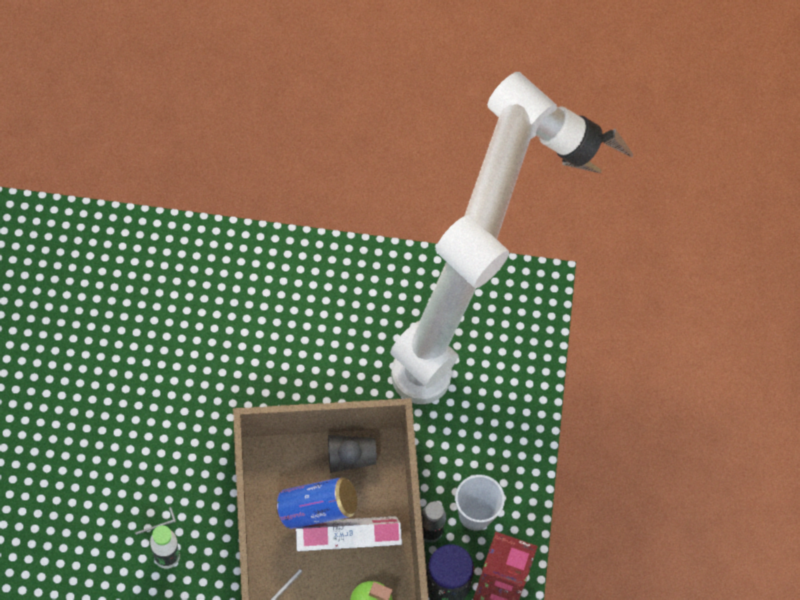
The distance from the camera to the box located at <505, 569> is 10 feet.
In camera coordinates, the cup located at <479, 501> has a depth of 11 feet.
Of point <152, 198> and the jar located at <449, 573>, the more remote from the camera is point <152, 198>.
The nearer to the camera, of the bottle located at <433, 522> and point <550, 559>, is the bottle located at <433, 522>.
Measured from the camera, point <428, 330> is 11 feet away.
The depth of point <391, 590> is 11 feet.
